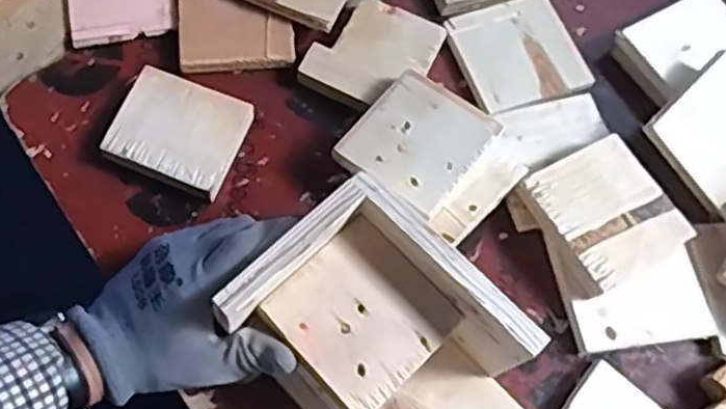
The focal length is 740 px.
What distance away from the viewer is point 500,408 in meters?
0.501

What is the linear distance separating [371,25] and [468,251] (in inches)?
7.49

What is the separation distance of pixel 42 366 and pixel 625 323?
0.375 meters

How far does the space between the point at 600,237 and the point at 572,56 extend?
0.509 ft

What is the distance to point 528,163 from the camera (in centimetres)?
56.4

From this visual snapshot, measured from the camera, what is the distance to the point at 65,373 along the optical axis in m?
0.426

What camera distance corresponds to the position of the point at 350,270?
46.5 cm

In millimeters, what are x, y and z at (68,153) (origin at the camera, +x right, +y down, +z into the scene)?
(-221, -38, 526)

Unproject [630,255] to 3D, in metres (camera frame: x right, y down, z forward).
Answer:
(0.175, 0.033, 0.536)

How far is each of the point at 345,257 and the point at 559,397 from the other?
0.173 meters

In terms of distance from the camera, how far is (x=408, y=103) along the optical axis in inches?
21.33

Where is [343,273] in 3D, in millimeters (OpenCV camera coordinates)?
(-14, 42, 464)

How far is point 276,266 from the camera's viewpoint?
1.424 ft

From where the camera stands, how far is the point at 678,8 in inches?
24.29

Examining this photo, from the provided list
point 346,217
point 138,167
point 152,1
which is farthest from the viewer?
point 152,1

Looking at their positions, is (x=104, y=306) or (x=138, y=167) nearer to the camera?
(x=104, y=306)

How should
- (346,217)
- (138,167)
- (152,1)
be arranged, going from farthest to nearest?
(152,1) > (138,167) > (346,217)

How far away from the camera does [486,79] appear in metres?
0.590

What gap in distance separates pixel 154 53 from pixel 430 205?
9.75 inches

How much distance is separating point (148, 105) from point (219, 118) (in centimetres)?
5.5

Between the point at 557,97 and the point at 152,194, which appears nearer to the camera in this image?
the point at 152,194

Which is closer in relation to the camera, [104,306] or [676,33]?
[104,306]

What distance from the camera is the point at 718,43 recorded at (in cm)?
60.4
